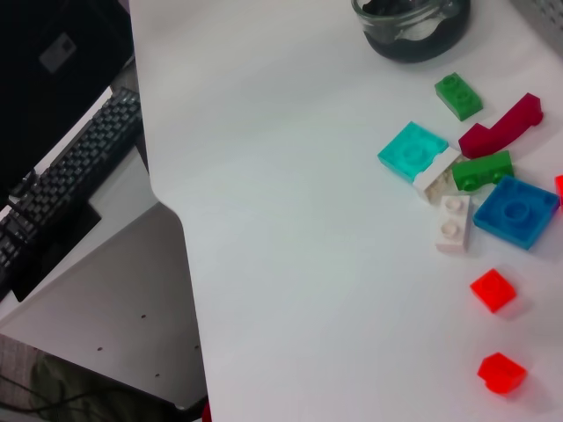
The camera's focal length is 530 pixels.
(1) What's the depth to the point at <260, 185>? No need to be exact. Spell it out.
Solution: four hundred one millimetres
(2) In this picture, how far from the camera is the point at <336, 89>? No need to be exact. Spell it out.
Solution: four hundred fifteen millimetres
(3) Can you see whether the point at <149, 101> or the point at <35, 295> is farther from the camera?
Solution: the point at <35, 295>
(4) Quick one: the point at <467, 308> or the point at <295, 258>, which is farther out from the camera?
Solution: the point at <295, 258>
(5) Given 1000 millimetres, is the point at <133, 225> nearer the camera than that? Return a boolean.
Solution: true
